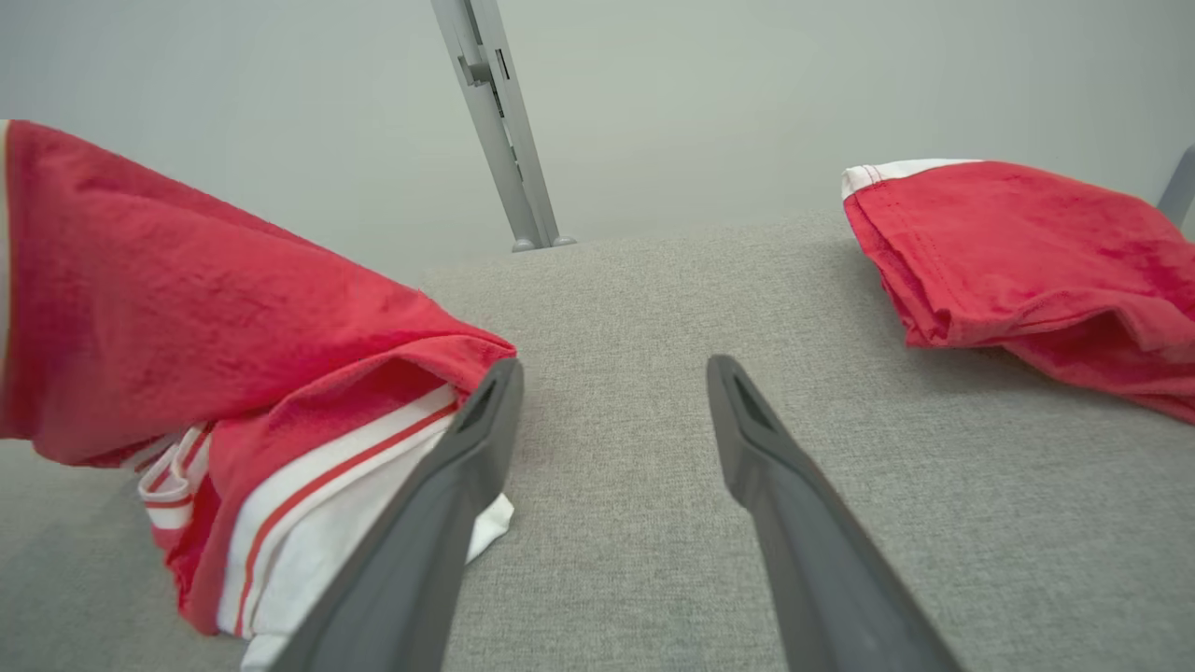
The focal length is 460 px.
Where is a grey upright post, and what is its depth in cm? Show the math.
Pixel: (495, 121)
Opposite edges: (476, 130), (527, 113)
Size in the image = √((527 − 476)² + (130 − 113)²) = 54 px
True size ≈ 7.7 cm
Distance from the camera = focal length × true size ÷ size in the image = 460 × 7.7 ÷ 54 = 65.6 cm
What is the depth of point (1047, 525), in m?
0.16
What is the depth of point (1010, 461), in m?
0.18
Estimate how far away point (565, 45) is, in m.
0.56
